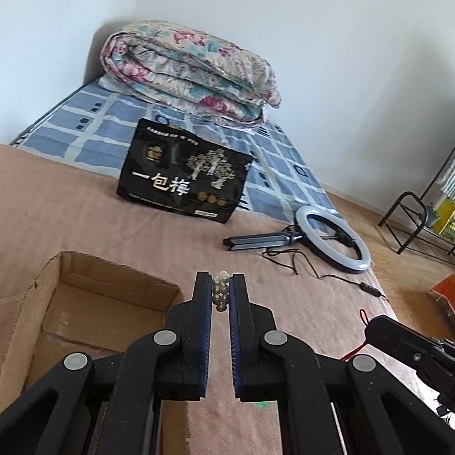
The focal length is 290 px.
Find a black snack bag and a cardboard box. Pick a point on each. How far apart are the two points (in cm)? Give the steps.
Black snack bag: pixel (171, 170), depth: about 52.2 cm
Cardboard box: pixel (89, 304), depth: about 32.7 cm
Gap across the image: about 20.9 cm
Depth gap = 52.2 - 32.7 = 19.5 cm
Straight-line distance = sqrt(gap across the image^2 + depth gap^2) = sqrt(20.9^2 + 19.5^2) = 28.6 cm
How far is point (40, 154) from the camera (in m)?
0.540
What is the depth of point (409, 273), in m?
1.584
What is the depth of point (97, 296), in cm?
34.2
